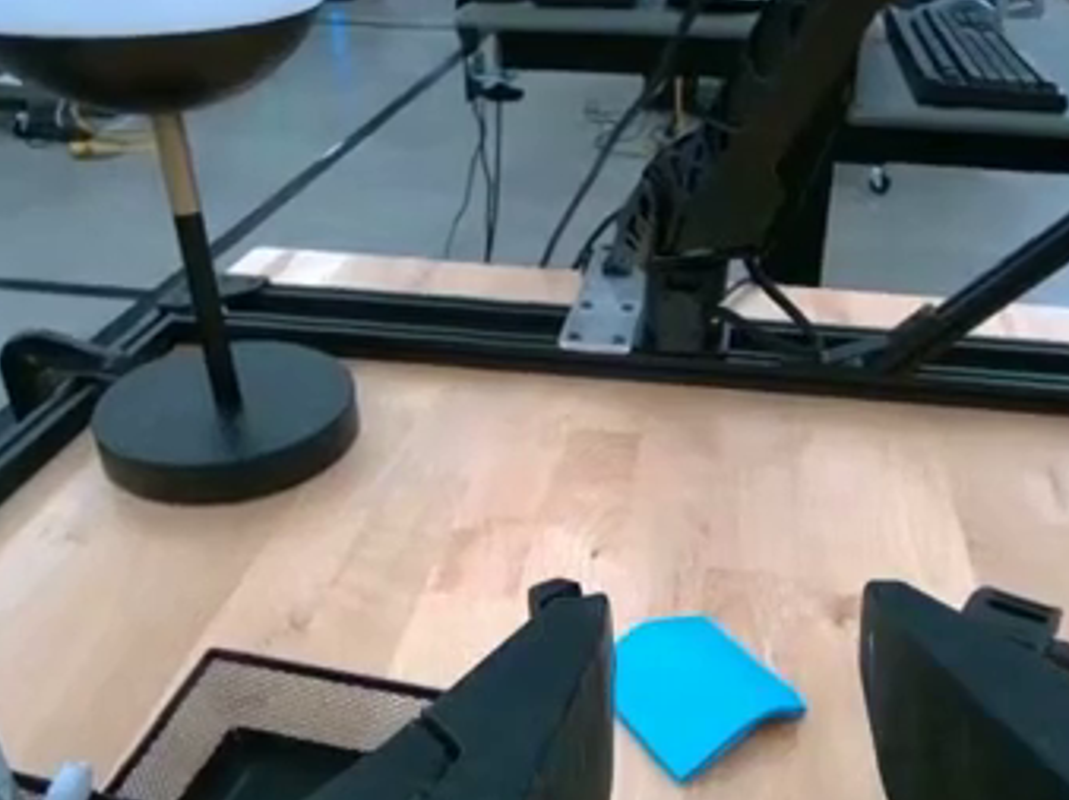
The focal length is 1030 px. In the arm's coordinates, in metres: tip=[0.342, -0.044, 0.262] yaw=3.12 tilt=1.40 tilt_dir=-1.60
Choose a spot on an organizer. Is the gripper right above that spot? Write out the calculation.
Organizer: at (14, 779)
Going straight down, the gripper lands: below the picture
Offset right in the picture: about -0.181 m
Offset up in the picture: about 0.120 m
Picture right, in the arm's axes = (cos(yaw), sin(yaw)) = (cos(3.12), sin(3.12)) = (-1.000, 0.022)
Picture up, in the arm's axes = (-sin(yaw), cos(yaw)) = (-0.022, -1.000)
Move = offset right * picture right + offset up * picture up = -0.181 * (-1.000, 0.022) + 0.120 * (-0.022, -1.000) = (0.178, -0.124) m
Target = tip + move = (0.342, -0.044) + (0.178, -0.124) = (0.520, -0.168) m
Length of the move = sqrt(0.178^2 + (-0.124)^2) = 0.217 m
Lined up (within 0.02 m)? 0.217 >= 0.02, so no
